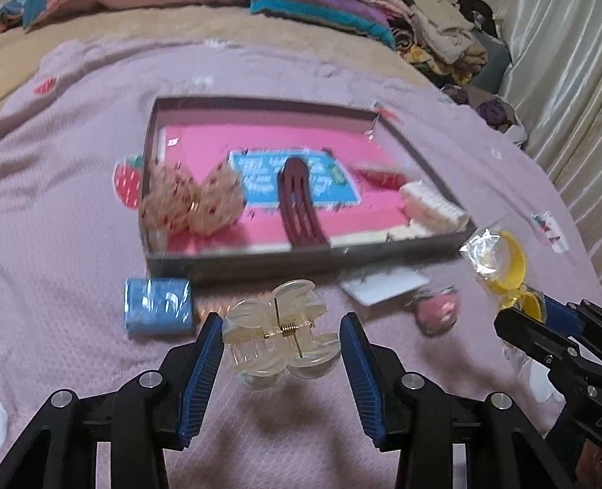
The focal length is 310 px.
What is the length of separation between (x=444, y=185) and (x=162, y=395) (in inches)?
13.53

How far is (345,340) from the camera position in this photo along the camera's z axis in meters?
0.110

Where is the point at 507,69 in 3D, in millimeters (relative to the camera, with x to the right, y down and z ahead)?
(1349, -1118, 1425)

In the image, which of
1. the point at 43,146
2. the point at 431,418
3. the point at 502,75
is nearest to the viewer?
the point at 431,418

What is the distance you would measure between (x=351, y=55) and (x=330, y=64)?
24.0cm

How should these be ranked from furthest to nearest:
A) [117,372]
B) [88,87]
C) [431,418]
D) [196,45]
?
[196,45] → [88,87] → [117,372] → [431,418]

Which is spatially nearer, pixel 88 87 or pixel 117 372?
pixel 117 372

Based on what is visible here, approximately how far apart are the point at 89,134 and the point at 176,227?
0.189 m

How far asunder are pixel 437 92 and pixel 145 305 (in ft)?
2.878

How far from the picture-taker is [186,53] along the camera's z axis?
459 millimetres

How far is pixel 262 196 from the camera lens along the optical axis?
277 mm

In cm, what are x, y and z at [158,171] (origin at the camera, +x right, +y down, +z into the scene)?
(-11.4, -6.0, 22.7)

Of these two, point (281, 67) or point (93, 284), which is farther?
point (281, 67)

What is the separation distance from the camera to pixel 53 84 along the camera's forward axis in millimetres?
293

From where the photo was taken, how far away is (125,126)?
0.937ft

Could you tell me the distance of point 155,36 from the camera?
56.3 centimetres

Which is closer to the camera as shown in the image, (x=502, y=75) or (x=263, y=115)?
(x=263, y=115)

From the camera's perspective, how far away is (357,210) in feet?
0.996

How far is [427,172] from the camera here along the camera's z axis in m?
0.347

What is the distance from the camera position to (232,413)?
0.160 meters

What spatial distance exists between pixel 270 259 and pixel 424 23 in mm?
1866

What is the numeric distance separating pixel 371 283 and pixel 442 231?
0.343 ft

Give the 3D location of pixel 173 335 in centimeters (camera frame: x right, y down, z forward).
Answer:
(-8.0, 5.8, 17.8)
